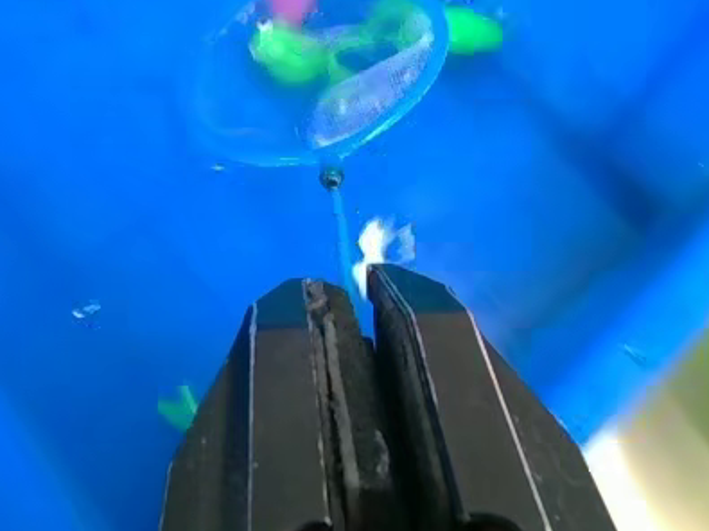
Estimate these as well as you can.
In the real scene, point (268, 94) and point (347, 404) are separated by 141 mm, point to point.
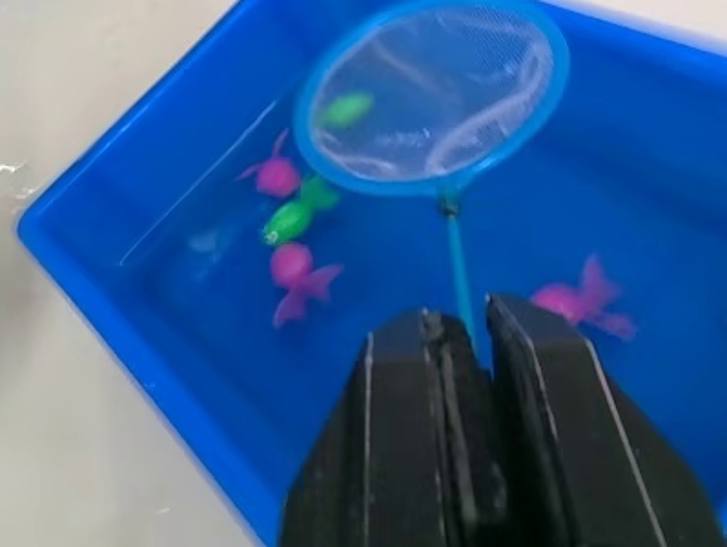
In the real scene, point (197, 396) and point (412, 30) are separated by 127 mm, point to point.
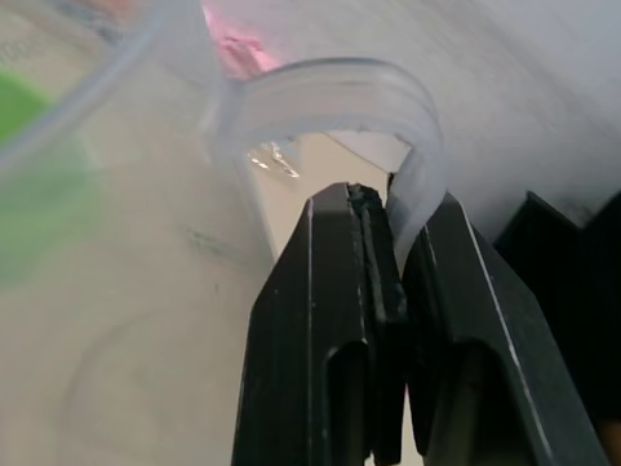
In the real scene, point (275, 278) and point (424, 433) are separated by 28 mm, point to point.
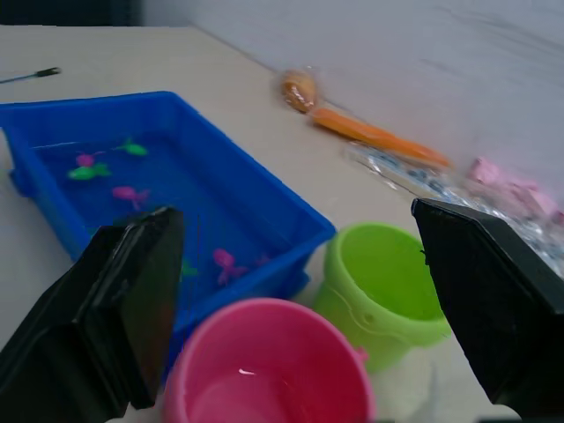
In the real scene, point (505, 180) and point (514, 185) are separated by 17 mm, point to point.
